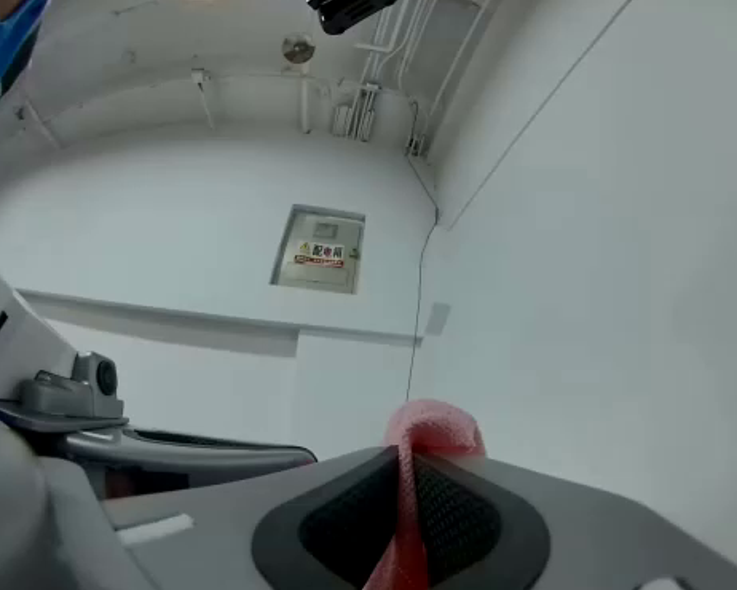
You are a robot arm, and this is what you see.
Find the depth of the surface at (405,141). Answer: About 183.0 cm from the camera.
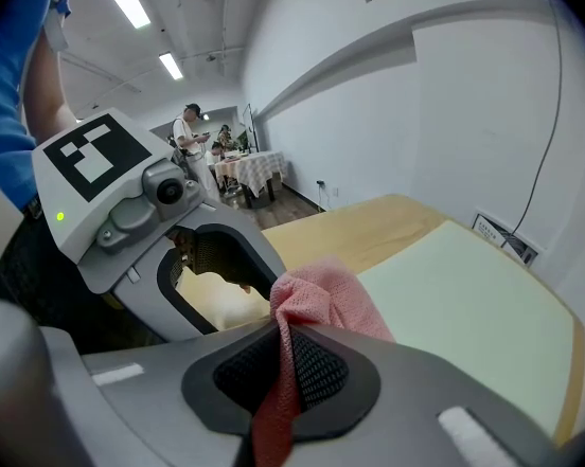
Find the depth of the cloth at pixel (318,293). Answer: About 11.4 cm from the camera.
